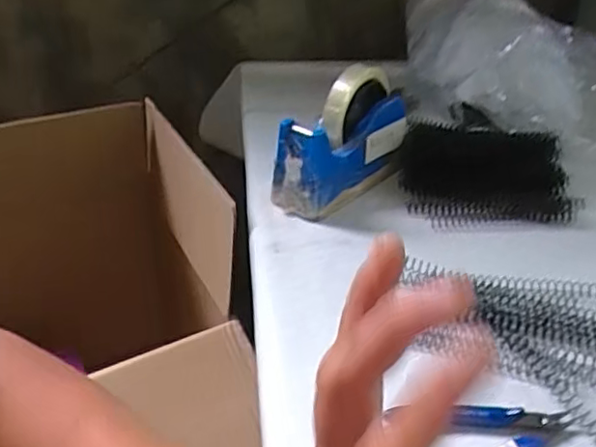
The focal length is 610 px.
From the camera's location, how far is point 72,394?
0.291 meters

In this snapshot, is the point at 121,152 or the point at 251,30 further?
the point at 251,30

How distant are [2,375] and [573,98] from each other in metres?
0.609

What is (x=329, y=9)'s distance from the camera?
982mm

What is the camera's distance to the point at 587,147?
618 millimetres

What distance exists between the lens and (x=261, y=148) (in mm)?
690

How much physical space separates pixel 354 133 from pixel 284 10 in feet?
1.570

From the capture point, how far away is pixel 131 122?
70.3 centimetres

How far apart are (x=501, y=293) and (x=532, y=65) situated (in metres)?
0.282

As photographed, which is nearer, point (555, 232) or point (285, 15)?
point (555, 232)

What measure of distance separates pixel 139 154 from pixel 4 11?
461 mm

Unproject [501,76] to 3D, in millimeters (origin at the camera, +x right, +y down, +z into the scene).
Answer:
(221, -160, 652)

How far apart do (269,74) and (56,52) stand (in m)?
0.422

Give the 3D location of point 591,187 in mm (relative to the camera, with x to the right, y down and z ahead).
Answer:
(296, -36, 600)

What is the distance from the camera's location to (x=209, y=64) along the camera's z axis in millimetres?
1073

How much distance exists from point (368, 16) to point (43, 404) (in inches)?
34.43

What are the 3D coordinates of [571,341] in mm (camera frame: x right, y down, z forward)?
(204, 88, 445)

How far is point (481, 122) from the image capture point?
0.694m

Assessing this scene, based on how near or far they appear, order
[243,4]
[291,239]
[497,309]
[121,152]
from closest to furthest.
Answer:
1. [497,309]
2. [291,239]
3. [121,152]
4. [243,4]

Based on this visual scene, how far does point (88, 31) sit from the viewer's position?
3.377 feet

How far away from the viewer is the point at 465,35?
2.238 feet

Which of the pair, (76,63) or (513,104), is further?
(76,63)

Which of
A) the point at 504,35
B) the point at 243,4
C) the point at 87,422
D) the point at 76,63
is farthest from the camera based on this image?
the point at 76,63
